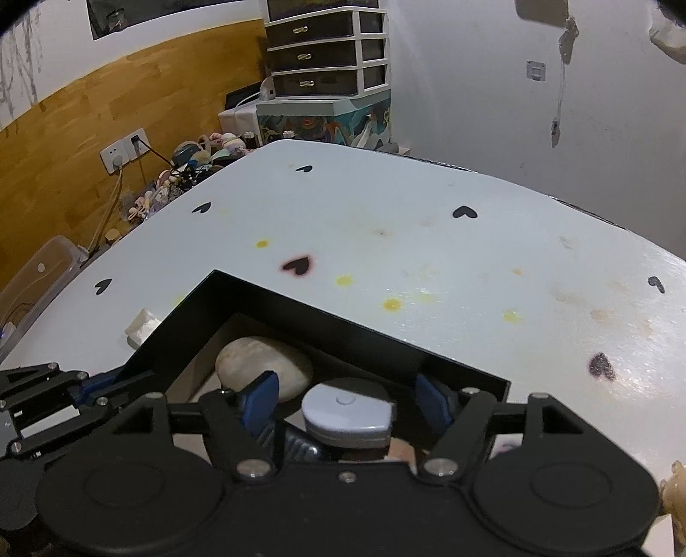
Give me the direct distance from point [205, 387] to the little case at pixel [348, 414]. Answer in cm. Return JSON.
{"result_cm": 12.0}
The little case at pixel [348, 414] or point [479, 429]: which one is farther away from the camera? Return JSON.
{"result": "little case at pixel [348, 414]"}
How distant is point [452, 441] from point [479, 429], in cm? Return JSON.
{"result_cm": 1.0}
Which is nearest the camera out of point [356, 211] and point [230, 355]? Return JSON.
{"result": "point [230, 355]"}
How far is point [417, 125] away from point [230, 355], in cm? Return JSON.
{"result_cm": 100.0}
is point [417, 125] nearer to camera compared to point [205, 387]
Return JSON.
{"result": false}
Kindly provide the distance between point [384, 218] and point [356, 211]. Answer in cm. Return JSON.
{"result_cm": 3.5}
